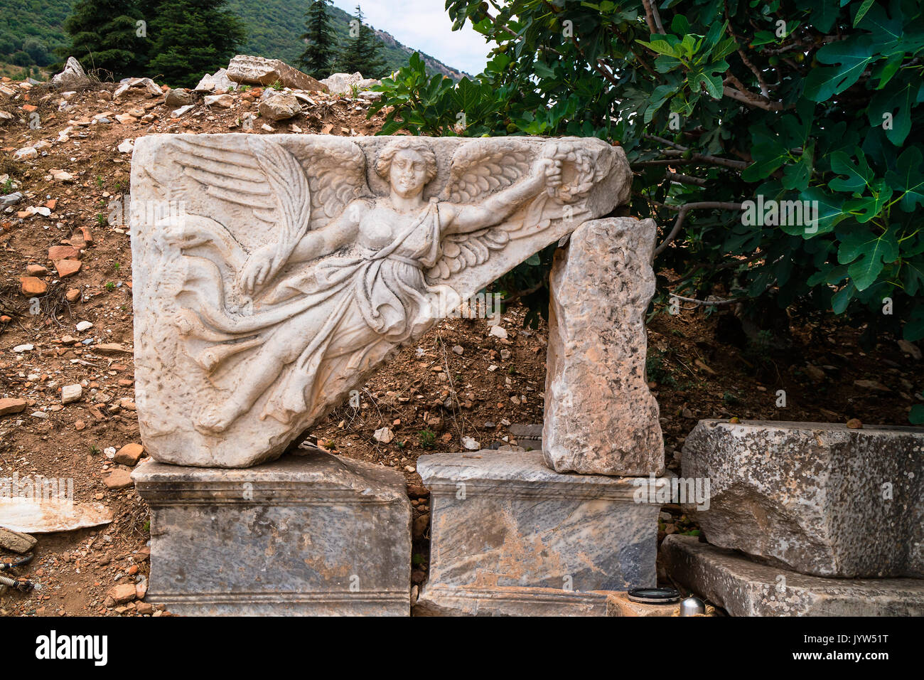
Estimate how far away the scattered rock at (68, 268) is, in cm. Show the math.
Endpoints: (54, 264), (82, 264)
Actual span ~ 17.8 cm
Span in the image = 82 - 54 = 28 px
Focal length ~ 730 px
Depth = focal length * actual span / span in the image = 730 * 17.8 / 28 = 464.1 cm
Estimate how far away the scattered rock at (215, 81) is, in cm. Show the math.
Endpoints: (194, 90), (228, 78)
Actual span ~ 30.4 cm
Span in the image = sqrt((228 - 194)**2 + (90 - 78)**2) = 36 px
Depth = focal length * actual span / span in the image = 730 * 30.4 / 36 = 616.4 cm
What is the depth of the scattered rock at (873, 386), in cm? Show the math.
Endpoints: (853, 383), (889, 389)
Actual span ~ 26.2 cm
Span in the image = sqrt((889 - 853)**2 + (389 - 383)**2) = 36 px
Depth = focal length * actual span / span in the image = 730 * 26.2 / 36 = 531.3 cm
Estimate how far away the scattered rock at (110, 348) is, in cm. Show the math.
Endpoints: (92, 348), (132, 348)
Actual span ~ 24.1 cm
Span in the image = 132 - 92 = 40 px
Depth = focal length * actual span / span in the image = 730 * 24.1 / 40 = 439.8 cm
